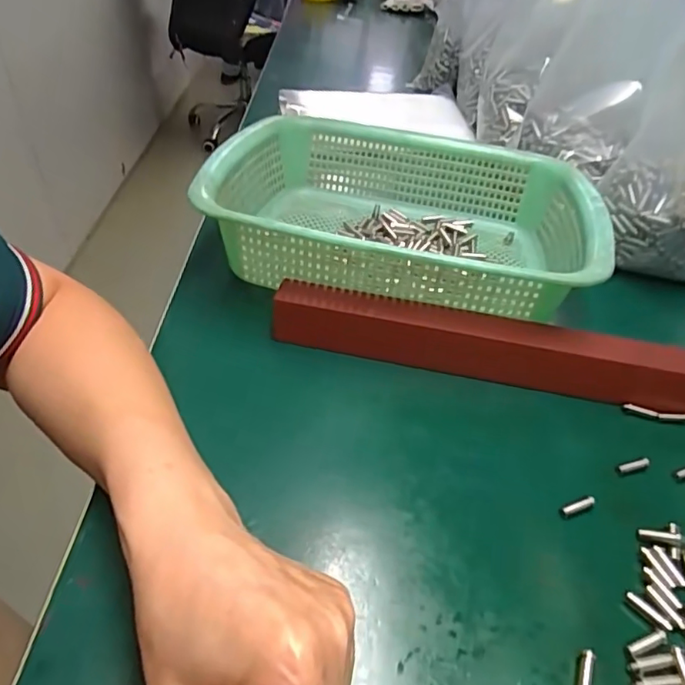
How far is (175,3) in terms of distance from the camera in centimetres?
206.3

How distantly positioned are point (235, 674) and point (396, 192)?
1.448 ft

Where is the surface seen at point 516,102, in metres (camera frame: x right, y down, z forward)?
(0.208, -0.286, 0.625)

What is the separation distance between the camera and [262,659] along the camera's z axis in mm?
176

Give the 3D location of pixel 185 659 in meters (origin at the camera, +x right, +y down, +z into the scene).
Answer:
(-0.052, 0.104, 0.188)

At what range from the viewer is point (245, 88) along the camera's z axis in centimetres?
241.8

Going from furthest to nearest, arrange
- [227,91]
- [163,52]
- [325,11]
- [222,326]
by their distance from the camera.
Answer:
[227,91], [163,52], [325,11], [222,326]

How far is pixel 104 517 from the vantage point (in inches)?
10.72

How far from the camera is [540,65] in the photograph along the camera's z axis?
2.035 ft

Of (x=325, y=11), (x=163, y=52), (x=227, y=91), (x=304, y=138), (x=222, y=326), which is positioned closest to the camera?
(x=222, y=326)

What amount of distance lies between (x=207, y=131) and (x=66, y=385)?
7.833ft

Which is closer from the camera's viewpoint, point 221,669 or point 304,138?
point 221,669

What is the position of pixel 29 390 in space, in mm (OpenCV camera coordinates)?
(-162, 24, 290)

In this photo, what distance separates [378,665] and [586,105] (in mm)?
514

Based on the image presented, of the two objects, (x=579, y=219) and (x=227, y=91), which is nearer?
(x=579, y=219)

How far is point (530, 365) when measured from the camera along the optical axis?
1.171 feet

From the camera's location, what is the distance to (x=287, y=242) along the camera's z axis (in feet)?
1.207

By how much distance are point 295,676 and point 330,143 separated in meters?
0.452

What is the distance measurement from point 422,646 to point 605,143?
19.85 inches

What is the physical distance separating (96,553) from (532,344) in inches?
10.66

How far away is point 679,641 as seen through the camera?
0.821 feet

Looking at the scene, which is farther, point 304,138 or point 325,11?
point 325,11

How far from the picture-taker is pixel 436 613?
25.8 cm
